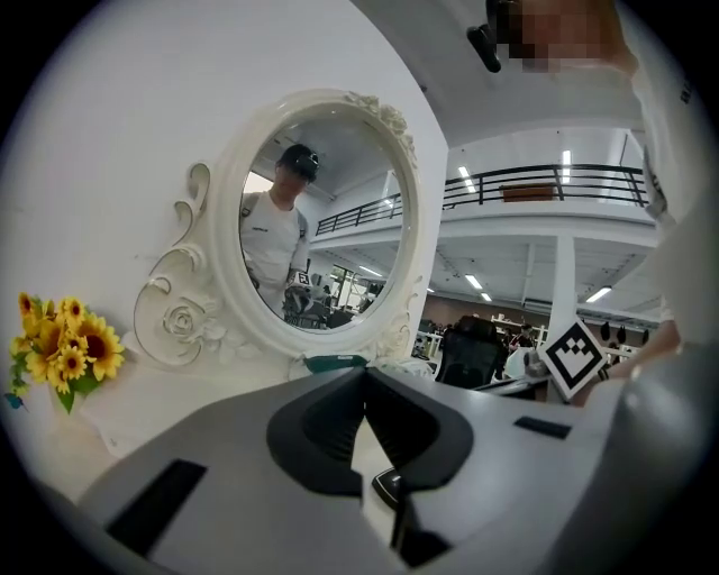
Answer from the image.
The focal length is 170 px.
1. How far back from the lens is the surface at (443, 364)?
127.6 cm.
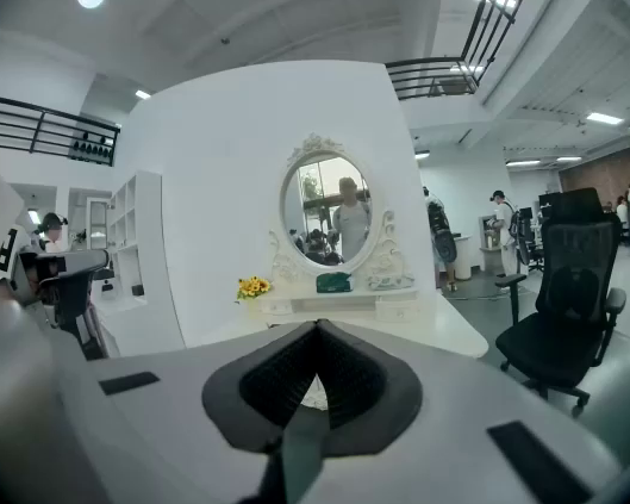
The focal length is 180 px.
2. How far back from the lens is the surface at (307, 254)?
91.4 cm.
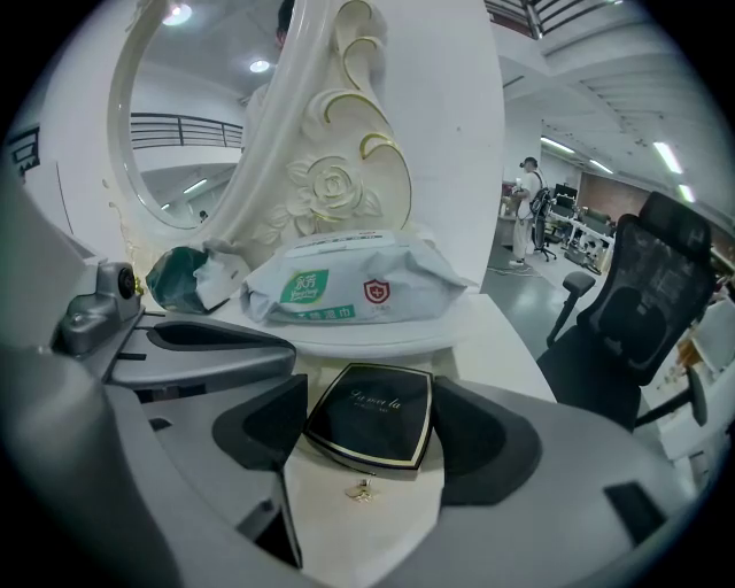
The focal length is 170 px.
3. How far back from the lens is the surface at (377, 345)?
12.3 cm.
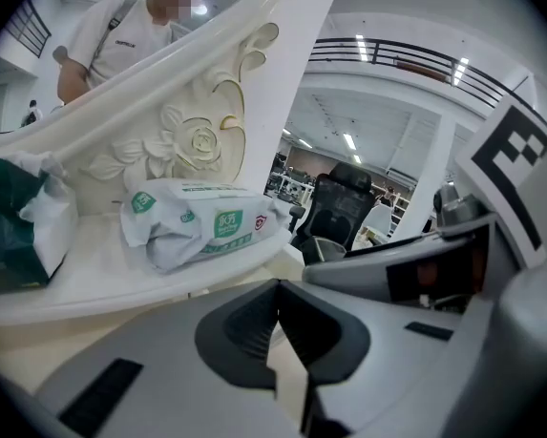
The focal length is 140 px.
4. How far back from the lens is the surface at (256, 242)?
18.0 cm.
